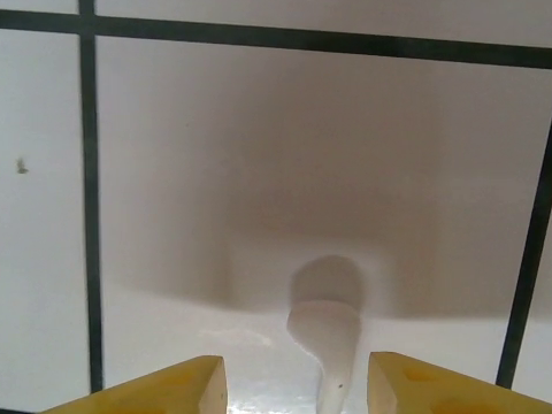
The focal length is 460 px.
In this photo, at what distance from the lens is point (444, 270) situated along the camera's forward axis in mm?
101

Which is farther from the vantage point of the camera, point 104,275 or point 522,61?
point 104,275

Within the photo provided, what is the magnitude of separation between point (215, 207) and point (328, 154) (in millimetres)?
28

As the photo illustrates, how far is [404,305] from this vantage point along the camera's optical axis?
0.340 feet

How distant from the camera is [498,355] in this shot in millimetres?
104

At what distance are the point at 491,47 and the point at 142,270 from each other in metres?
0.091

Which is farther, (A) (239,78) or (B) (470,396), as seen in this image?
(A) (239,78)

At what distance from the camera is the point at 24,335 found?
0.117m

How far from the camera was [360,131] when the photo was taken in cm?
9.6

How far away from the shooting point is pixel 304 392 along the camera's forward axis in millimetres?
112

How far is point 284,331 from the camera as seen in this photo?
0.108 m

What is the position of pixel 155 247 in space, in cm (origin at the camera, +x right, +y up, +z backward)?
(-2.8, -1.0, -10.7)

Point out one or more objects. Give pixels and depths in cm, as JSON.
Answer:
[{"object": "white earbud", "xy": [327, 342], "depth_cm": 10.8}]

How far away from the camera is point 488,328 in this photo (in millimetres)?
103

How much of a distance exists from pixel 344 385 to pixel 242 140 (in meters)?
0.064

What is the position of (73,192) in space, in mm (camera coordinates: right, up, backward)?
(-47, 3, -106)

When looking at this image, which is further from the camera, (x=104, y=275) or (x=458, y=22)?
(x=104, y=275)
